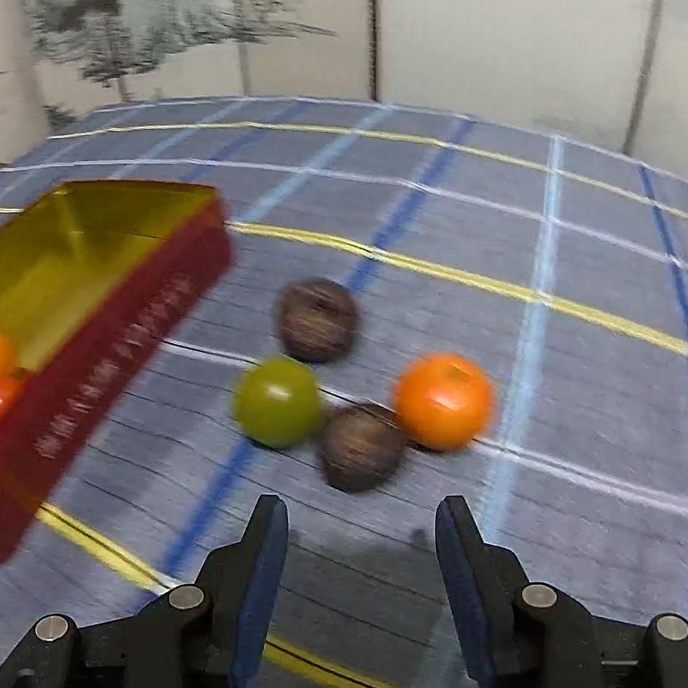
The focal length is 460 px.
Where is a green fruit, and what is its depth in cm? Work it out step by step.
Pixel: (277, 399)
Edge pixels: (264, 361), (289, 446)
Size in the image = √((289 − 264)² + (446 − 361)²) = 89 px
True size ≈ 3.4 cm
Distance = focal length × true size ÷ size in the image = 460 × 3.4 ÷ 89 = 17.6 cm
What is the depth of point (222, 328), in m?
0.240
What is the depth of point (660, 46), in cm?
48.8
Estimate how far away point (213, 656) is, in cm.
6.5
